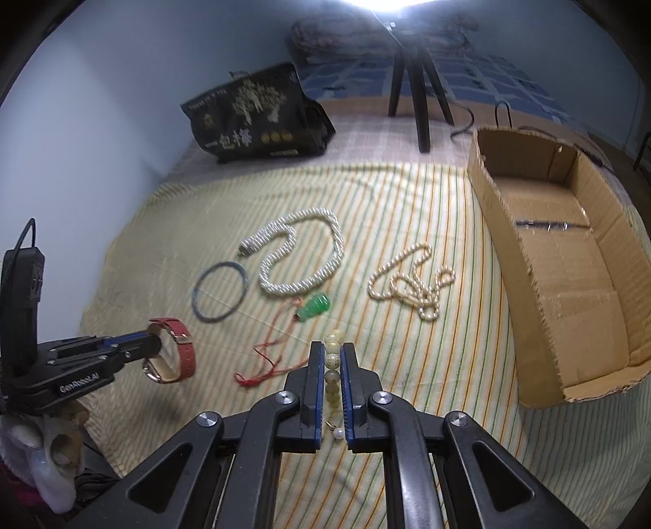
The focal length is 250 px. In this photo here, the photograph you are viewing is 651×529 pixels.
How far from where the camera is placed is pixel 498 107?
0.32 m

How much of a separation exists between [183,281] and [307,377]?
0.809 feet

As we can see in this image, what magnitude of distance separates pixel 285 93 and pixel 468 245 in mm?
281

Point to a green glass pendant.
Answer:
(313, 307)

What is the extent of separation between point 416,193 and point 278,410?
245 millimetres

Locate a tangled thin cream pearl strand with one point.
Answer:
[415, 281]

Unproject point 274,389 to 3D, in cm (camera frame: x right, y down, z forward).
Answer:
(-4.3, 8.5, 18.4)

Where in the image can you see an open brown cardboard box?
(570, 285)

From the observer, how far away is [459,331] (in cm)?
16.9

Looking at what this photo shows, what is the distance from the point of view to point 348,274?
218 mm

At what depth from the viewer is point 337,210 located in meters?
0.26

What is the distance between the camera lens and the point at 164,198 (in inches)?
15.33

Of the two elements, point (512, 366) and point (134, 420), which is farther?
point (134, 420)

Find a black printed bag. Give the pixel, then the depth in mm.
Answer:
(256,118), 296 mm

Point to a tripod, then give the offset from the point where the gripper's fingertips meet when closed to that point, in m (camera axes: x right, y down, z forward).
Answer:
(415, 81), offset (0.112, -0.295, 0.101)

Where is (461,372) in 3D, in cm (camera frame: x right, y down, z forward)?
(9.7, 6.5, 15.5)

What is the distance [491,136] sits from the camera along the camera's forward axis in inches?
7.46

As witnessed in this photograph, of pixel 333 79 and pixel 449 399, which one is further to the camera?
pixel 333 79

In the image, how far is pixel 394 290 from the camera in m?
0.20

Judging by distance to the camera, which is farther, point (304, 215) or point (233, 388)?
point (304, 215)

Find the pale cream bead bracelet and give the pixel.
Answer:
[333,366]

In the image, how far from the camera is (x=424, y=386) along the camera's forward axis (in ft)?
0.52

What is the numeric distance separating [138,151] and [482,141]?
2.034ft
